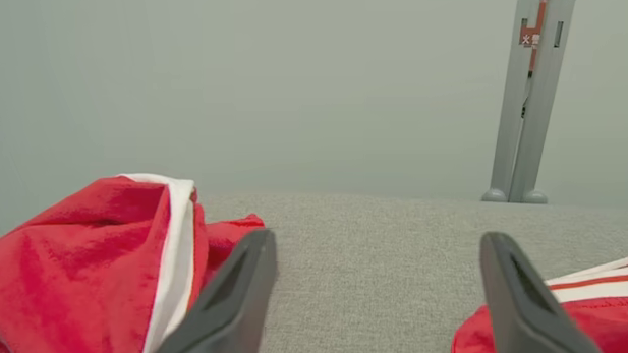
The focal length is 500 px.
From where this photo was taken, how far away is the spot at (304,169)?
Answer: Approximately 798 mm
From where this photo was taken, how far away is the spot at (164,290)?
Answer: Approximately 237 mm
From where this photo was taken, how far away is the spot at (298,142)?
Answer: Approximately 783 mm
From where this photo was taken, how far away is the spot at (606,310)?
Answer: Approximately 228 mm
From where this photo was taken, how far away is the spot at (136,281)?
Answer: Approximately 237 mm
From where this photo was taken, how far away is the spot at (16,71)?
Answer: Approximately 791 mm
